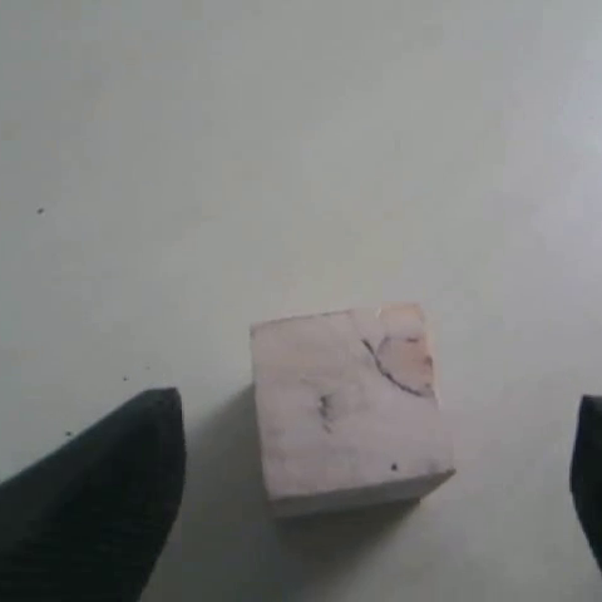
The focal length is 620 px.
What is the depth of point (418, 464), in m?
0.122
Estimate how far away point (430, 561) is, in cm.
15.9
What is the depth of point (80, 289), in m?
0.183
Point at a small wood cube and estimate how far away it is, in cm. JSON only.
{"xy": [353, 435], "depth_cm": 12.3}
